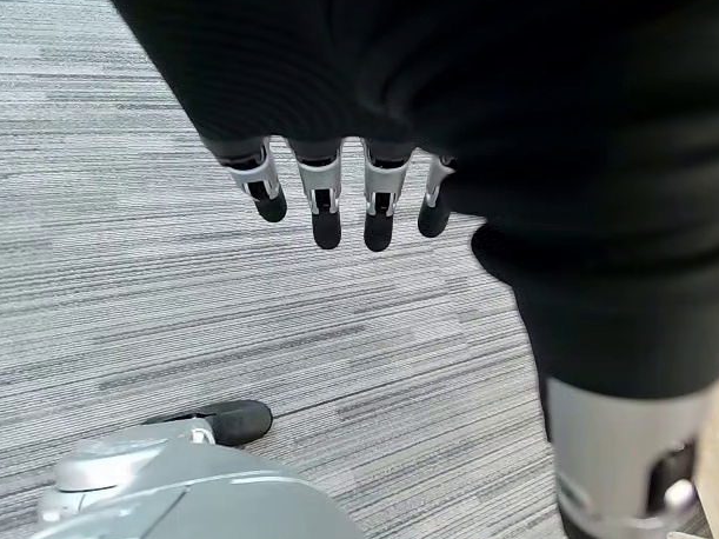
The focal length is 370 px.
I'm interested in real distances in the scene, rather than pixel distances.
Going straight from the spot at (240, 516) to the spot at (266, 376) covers 34.4 cm.
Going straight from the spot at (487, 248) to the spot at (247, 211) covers 55.2 cm.
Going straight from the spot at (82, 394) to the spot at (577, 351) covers 57.8 cm.
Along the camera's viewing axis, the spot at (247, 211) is 57.5 cm out.
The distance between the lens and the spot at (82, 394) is 46.1 cm.
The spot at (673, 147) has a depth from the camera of 4.1 cm.
